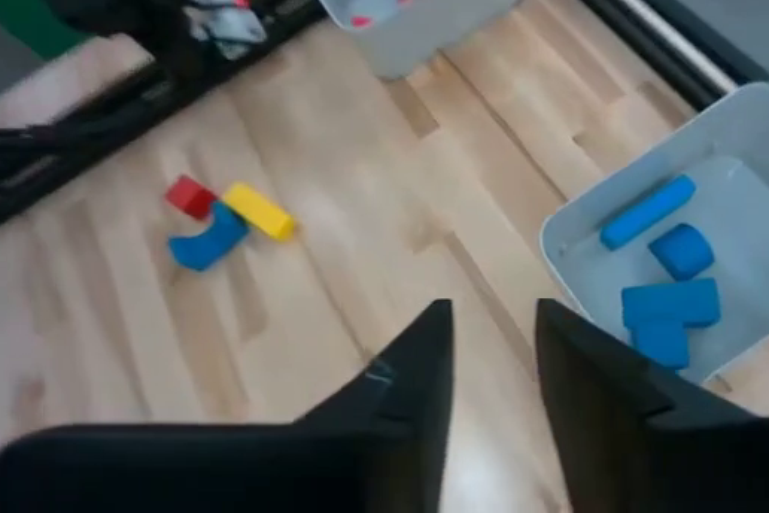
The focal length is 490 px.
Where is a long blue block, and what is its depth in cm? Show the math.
Pixel: (197, 251)
Edge pixels: (178, 262), (237, 214)
Size in pixels = sqrt((237 - 178)^2 + (262 - 214)^2) = 76 px
True size ≈ 6.7 cm
Depth = focal length * true size / size in pixels = 490 * 6.7 / 76 = 43.2 cm
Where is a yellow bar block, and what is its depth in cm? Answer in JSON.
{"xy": [243, 199], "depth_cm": 45.2}
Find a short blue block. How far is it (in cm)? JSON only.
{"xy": [680, 301], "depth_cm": 33.8}
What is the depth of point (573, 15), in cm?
47.0
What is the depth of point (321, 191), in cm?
45.8
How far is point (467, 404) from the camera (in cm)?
36.8
